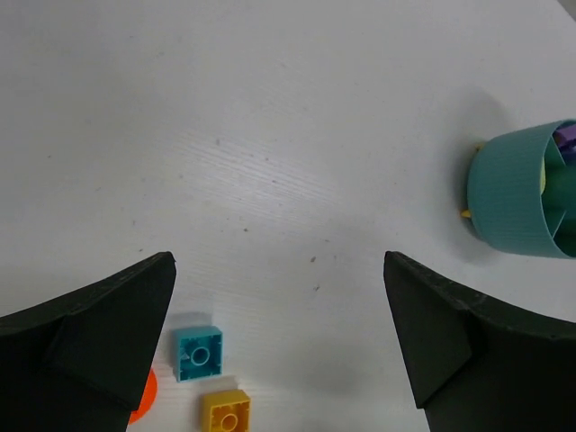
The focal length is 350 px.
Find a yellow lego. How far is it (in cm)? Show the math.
Location: (225, 409)
Endpoints: (202, 410), (249, 410)
Span in pixels = 249 − 202 = 47 px
Real span ≈ 3.5 cm
Depth = focal length × real span / span in pixels = 350 × 3.5 / 47 = 26.1 cm
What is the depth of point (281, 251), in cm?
30.5
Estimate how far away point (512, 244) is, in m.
0.383
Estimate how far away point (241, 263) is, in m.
0.287
